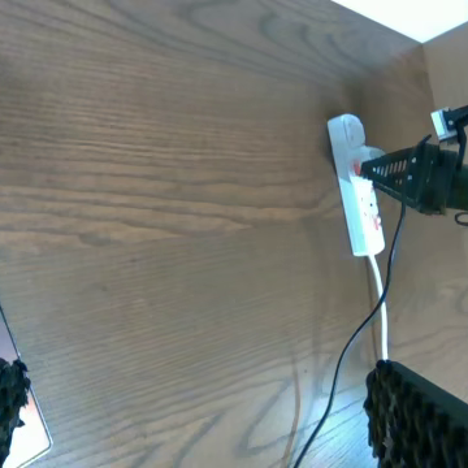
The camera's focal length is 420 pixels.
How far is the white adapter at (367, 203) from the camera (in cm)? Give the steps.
Real size ≈ 20.3 cm
Edge pixels: (349, 115), (378, 252)
Apparent size = √((378 - 349)² + (252 - 115)²) = 140 px
Distance = focal length · real size / apparent size = 420 · 20.3 / 140 = 60.9 cm
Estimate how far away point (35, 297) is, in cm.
32.2
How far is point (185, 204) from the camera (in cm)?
42.9
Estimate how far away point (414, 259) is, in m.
0.739
